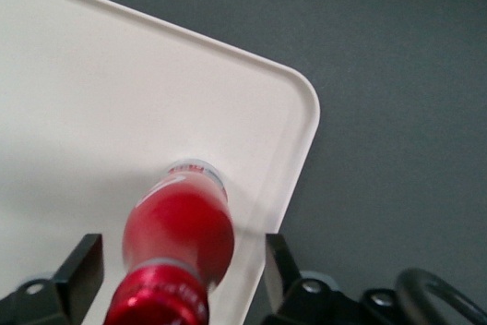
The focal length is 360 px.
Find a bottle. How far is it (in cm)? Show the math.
Position in the image: (179, 239)
Endpoints: (121, 248), (225, 272)
Size in pixels = √((225 - 121)² + (272 - 248)²) = 107 px
True size ≈ 4.6 cm
Depth = focal length · true size / size in pixels = 360 · 4.6 / 107 = 15.5 cm
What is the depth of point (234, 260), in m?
0.276
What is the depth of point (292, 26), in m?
0.276
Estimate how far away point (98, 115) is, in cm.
27.4
